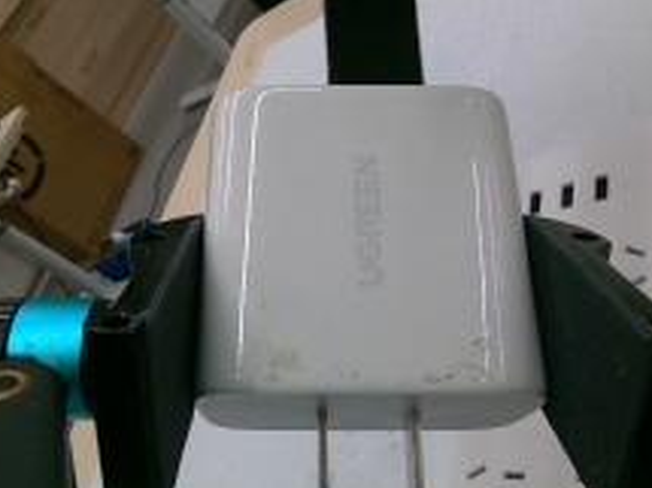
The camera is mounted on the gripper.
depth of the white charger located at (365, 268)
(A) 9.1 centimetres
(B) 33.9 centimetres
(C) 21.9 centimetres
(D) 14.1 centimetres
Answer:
A
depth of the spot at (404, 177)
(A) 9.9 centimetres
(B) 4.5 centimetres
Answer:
A
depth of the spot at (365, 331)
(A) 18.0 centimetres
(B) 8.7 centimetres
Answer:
B
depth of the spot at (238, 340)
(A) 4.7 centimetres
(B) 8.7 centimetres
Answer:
B
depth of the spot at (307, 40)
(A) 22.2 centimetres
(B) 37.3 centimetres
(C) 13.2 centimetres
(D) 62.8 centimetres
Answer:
D
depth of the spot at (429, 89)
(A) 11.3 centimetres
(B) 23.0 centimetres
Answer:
A
